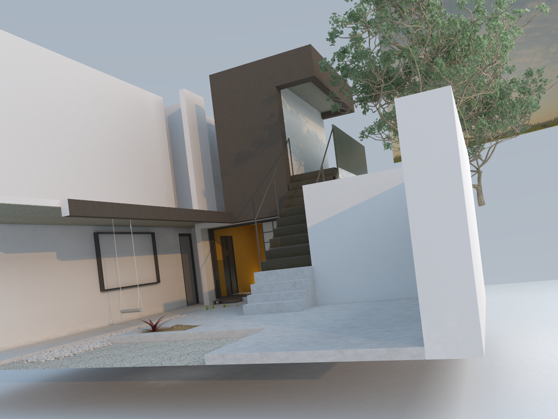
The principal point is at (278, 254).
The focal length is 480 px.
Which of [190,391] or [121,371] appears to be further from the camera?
[121,371]

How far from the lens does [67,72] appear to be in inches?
403

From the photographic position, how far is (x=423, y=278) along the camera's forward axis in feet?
14.1

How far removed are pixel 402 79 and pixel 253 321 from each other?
629 centimetres

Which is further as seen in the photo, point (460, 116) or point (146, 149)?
point (460, 116)

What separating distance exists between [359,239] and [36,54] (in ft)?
24.0

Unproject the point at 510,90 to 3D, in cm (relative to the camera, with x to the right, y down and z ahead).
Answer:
(678, -482, 1410)

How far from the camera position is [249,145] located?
11763 mm

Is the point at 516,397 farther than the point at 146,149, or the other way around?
the point at 146,149

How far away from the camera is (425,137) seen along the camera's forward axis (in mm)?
4238

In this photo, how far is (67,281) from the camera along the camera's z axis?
9623 mm

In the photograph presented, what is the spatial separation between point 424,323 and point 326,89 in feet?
30.0

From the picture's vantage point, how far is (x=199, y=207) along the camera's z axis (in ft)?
42.1

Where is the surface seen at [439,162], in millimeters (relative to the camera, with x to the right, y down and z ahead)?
(1401, -804, 4200)

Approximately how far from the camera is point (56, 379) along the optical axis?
344 inches

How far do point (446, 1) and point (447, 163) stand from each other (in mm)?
20364

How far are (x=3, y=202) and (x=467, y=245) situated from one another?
591 cm

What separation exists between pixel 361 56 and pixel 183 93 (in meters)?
5.59

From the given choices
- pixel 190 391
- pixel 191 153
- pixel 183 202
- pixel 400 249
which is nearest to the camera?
pixel 190 391

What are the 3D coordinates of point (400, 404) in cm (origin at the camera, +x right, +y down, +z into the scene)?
(130, 159, 512)

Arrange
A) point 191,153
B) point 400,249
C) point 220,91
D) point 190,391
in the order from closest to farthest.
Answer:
point 190,391, point 400,249, point 220,91, point 191,153

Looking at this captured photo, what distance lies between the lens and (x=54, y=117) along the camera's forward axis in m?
9.77

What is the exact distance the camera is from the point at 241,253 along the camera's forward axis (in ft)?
48.3
